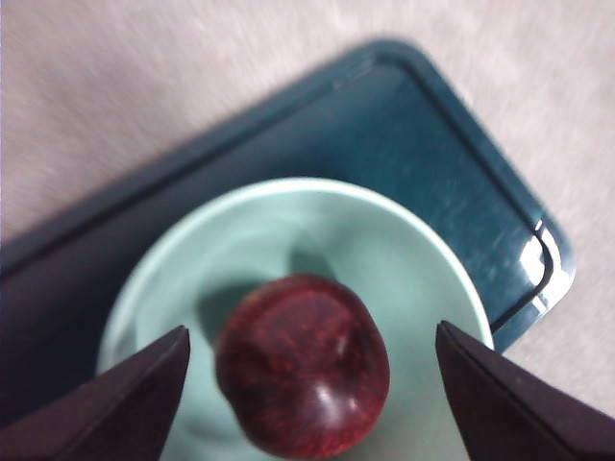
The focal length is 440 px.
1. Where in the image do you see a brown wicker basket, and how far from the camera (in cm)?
I can't spot any brown wicker basket.
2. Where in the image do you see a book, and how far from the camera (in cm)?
I can't find the book in this picture.
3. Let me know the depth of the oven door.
I don't see any oven door in this image.
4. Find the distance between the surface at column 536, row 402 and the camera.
~7.9 cm
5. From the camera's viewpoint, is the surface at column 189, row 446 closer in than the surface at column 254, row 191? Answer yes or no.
No
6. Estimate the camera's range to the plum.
~13.2 cm
